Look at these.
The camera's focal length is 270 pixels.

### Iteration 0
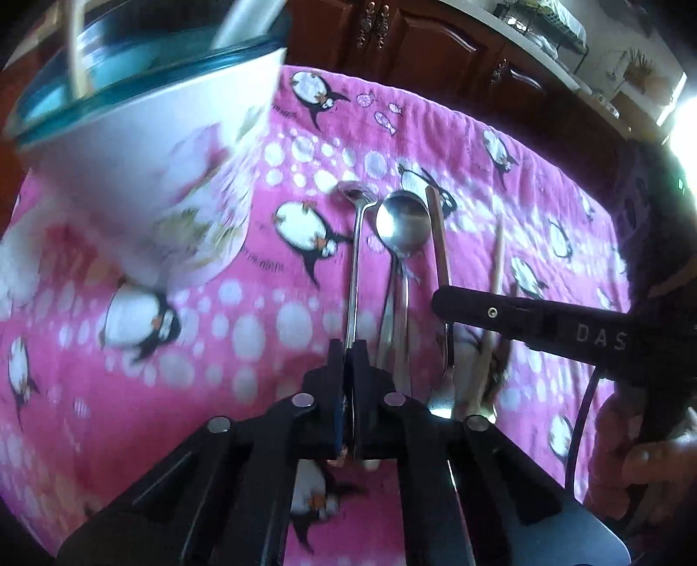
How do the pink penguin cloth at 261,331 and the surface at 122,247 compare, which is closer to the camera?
The surface at 122,247, it seems.

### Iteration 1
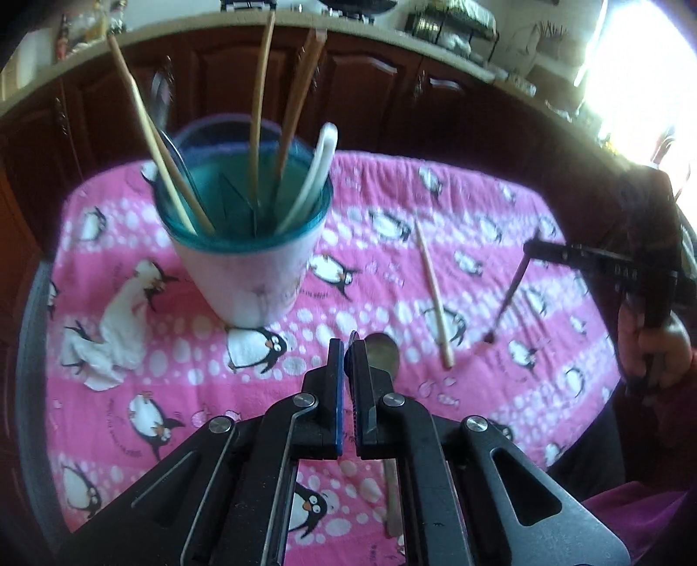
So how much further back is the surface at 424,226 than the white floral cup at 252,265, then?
Close to 21.7 centimeters.
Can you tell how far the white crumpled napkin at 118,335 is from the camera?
Roughly 15.6 centimeters.
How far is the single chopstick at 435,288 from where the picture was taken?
Close to 29.2 centimeters.
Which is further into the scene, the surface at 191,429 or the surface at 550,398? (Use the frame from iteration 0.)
It's the surface at 550,398.
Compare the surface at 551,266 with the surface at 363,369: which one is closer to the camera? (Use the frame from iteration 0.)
The surface at 363,369 is closer to the camera.
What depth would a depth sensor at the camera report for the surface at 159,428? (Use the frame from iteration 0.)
Looks like 8.7 centimeters.
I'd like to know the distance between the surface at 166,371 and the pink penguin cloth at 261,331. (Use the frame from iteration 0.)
Around 5.3 centimeters, point to point.
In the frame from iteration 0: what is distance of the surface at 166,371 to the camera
It's roughly 10.1 centimeters from the lens.
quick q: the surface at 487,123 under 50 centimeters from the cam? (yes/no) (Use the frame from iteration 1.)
No.
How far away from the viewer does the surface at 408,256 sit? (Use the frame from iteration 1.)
Roughly 31.7 centimeters.
